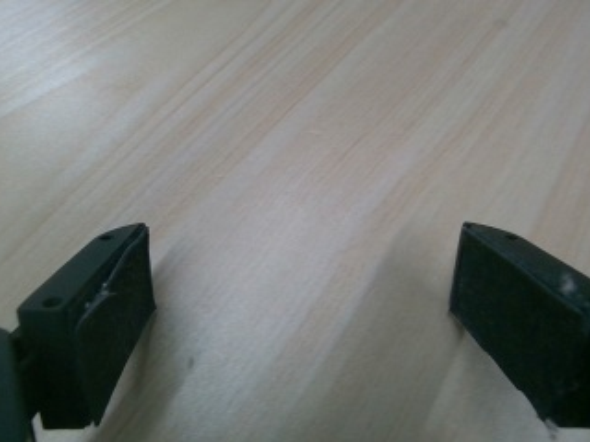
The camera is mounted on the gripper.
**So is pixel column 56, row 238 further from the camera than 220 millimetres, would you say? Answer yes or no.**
No

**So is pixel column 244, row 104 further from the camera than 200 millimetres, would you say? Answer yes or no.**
No

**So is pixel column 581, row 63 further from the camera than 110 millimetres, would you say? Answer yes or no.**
Yes

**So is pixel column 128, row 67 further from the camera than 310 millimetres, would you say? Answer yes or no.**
No

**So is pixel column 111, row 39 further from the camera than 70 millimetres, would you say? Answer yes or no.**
Yes

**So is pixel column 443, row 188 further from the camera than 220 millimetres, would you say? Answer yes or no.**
No

